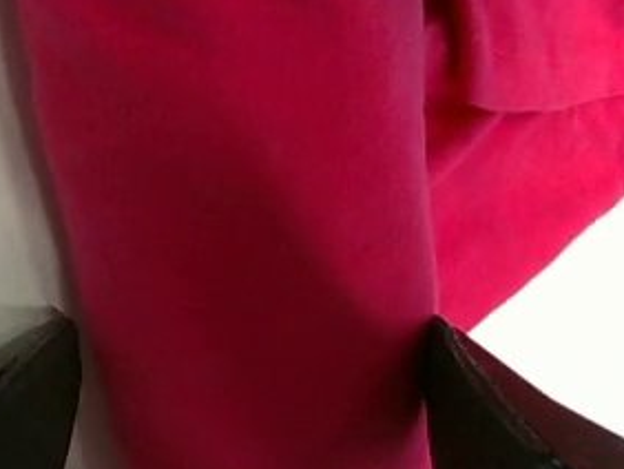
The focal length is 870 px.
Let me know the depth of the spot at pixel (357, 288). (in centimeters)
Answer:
13.0 cm
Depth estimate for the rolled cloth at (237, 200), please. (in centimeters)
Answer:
12.3 cm
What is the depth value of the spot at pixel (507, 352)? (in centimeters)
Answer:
32.1 cm
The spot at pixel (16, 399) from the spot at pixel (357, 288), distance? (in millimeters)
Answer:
51 mm
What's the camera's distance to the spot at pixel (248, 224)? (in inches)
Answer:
4.9 in
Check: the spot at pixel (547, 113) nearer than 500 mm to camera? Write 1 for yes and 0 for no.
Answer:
1
